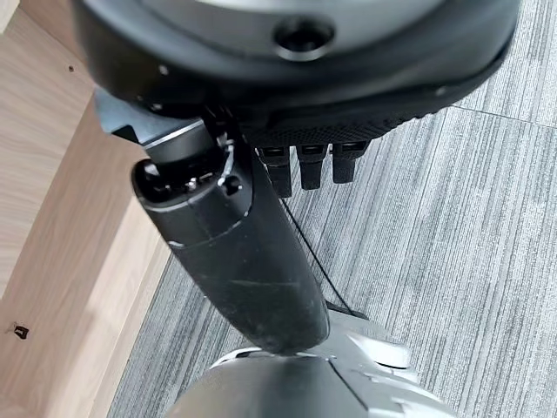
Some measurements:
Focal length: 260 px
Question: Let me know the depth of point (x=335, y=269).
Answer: Somewhere near 51.8 cm.

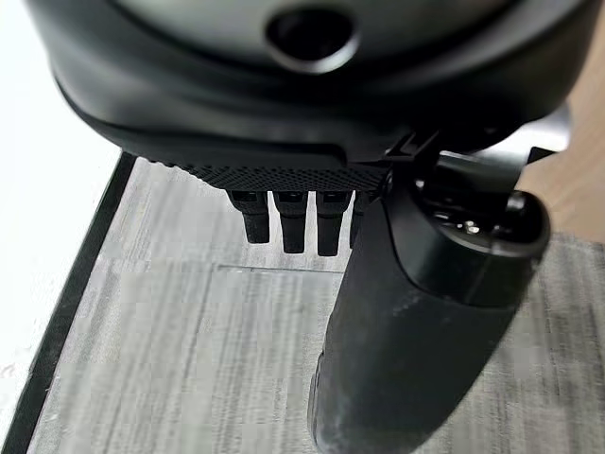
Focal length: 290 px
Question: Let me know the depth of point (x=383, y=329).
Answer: Somewhere near 6.1 cm.

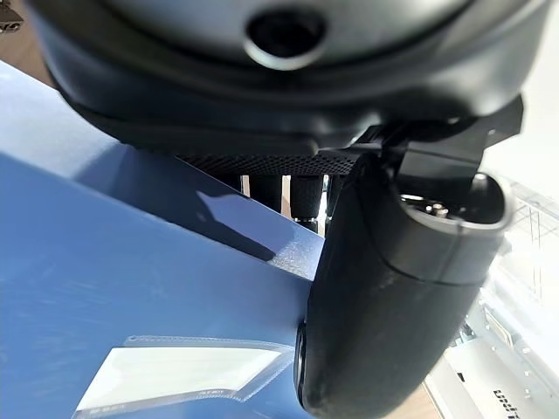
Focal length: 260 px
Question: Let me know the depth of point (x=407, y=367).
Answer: Somewhere near 7.0 cm.

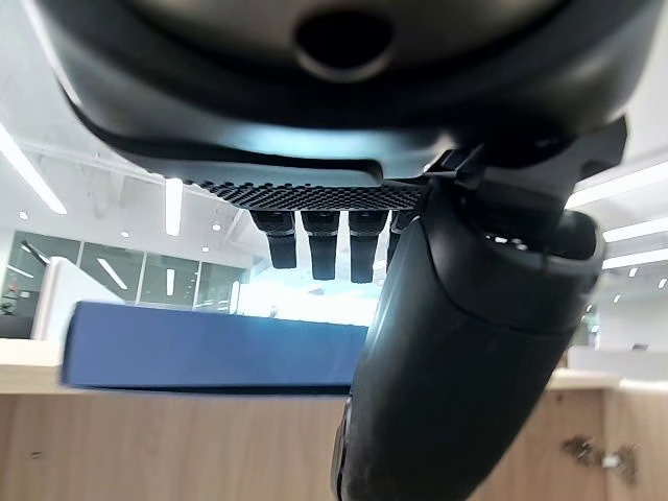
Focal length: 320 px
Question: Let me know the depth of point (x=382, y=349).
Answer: Somewhere near 6.9 cm.

